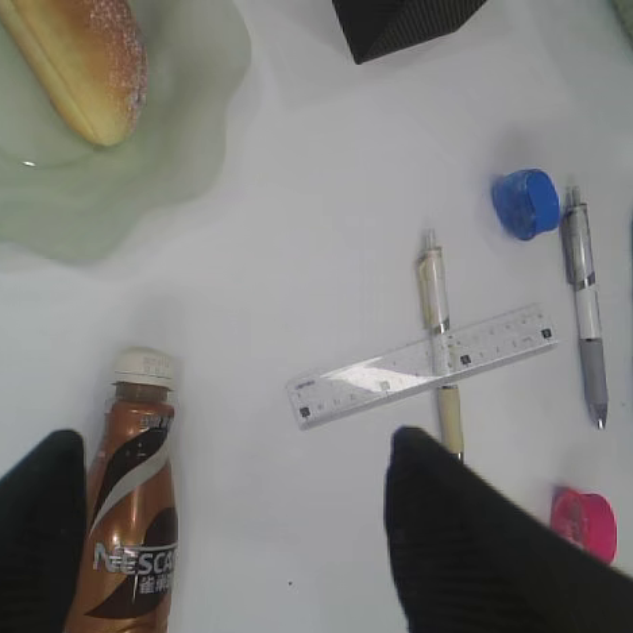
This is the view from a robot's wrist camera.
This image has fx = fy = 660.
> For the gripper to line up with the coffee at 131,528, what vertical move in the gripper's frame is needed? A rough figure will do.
Down by 148 mm.
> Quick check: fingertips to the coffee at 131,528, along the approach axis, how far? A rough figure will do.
163 mm.
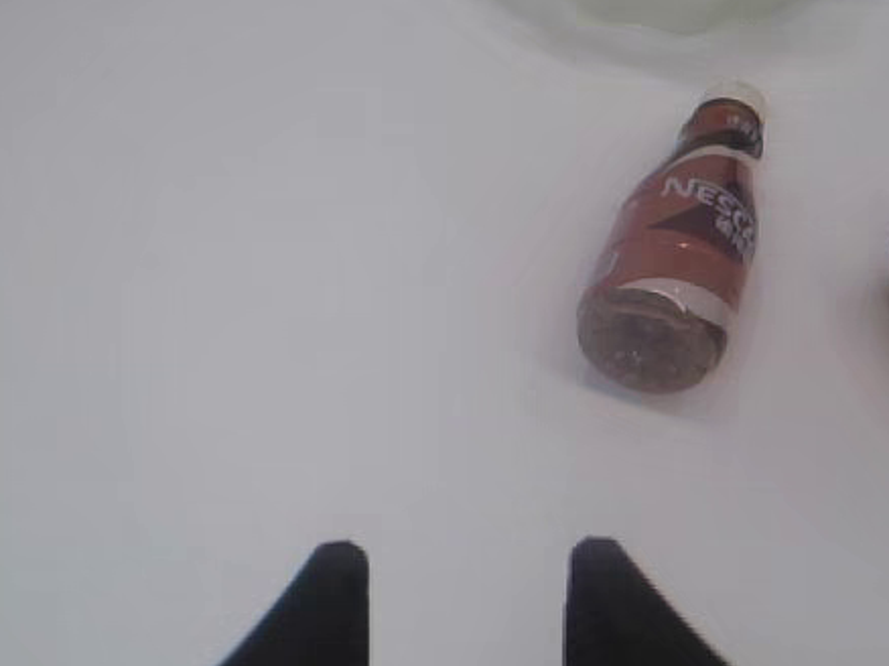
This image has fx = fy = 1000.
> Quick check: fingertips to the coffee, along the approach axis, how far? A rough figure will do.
271 mm.
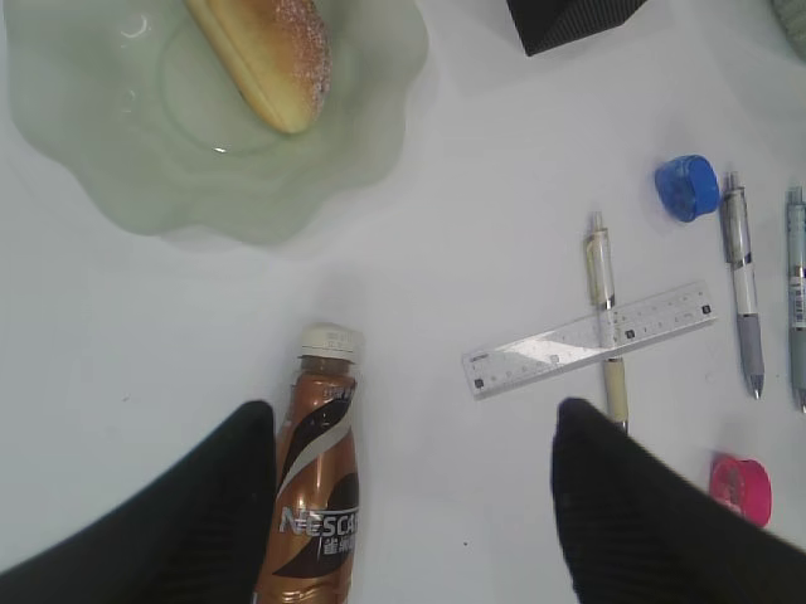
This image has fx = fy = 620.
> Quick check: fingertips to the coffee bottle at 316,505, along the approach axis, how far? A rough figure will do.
157 mm.
